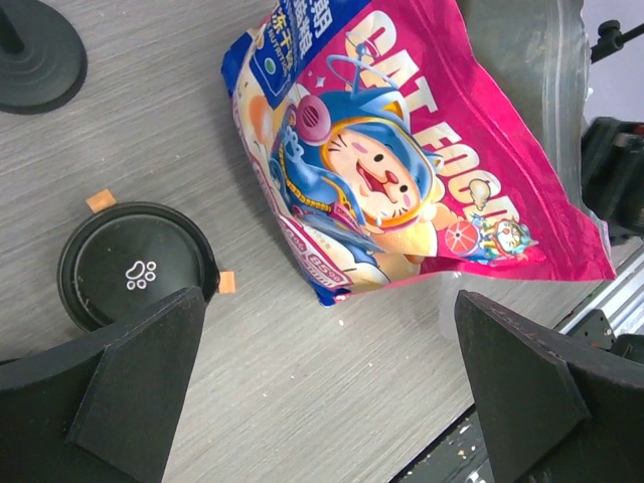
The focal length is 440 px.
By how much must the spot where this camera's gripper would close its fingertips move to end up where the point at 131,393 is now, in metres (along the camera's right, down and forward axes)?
(-0.044, 0.015, -0.052)

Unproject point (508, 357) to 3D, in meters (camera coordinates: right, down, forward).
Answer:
(0.045, 0.028, 0.102)

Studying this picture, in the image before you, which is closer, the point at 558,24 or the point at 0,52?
the point at 558,24

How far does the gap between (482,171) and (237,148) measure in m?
0.305

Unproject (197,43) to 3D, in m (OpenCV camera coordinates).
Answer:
(-0.135, -0.215, 0.474)

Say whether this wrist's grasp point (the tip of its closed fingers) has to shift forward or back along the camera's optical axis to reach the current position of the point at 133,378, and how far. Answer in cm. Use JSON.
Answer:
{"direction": "back", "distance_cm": 5.1}

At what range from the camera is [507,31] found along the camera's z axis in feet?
0.896

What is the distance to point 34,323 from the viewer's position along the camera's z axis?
1.318 feet

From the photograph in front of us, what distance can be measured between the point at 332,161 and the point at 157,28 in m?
0.293

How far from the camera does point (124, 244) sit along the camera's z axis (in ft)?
1.343

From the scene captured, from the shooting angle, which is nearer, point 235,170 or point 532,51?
point 532,51

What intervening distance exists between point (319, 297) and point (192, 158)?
0.204 m

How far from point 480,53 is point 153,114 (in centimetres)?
32.4

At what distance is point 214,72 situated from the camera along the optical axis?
478 mm

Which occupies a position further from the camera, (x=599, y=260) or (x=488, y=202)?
(x=488, y=202)

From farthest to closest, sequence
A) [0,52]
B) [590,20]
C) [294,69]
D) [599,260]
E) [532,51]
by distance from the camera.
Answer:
[590,20], [0,52], [294,69], [532,51], [599,260]

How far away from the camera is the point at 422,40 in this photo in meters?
0.210

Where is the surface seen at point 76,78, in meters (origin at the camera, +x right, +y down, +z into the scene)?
(-0.233, -0.155, 0.419)

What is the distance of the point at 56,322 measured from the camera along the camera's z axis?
16.04 inches

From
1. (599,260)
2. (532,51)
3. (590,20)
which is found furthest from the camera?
(590,20)

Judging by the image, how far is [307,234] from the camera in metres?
0.387

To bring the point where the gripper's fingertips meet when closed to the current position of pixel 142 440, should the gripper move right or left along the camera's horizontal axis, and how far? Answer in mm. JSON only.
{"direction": "left", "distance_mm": 44}

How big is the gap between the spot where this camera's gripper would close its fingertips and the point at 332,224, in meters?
0.197

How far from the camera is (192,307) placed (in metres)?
0.138

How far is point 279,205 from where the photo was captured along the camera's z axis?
0.386m

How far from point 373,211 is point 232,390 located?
0.265 metres

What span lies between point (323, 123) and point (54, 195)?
288 millimetres
